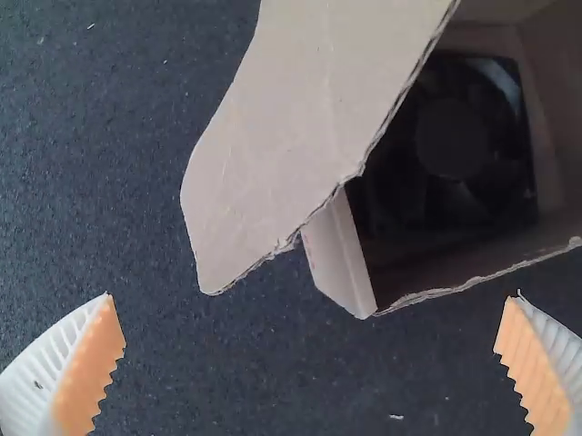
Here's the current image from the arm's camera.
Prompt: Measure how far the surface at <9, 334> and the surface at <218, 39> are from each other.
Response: roughly 7.7 inches

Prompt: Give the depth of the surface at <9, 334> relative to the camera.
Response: roughly 8.6 inches

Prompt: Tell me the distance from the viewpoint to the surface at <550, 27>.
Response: roughly 8.8 inches

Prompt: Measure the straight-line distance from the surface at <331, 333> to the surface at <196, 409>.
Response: roughly 3.2 inches

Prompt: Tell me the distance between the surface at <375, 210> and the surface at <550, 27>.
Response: roughly 5.6 inches

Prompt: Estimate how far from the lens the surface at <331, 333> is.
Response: roughly 9.9 inches

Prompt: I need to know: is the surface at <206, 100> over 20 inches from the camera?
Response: no

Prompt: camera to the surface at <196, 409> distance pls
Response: roughly 9.4 inches

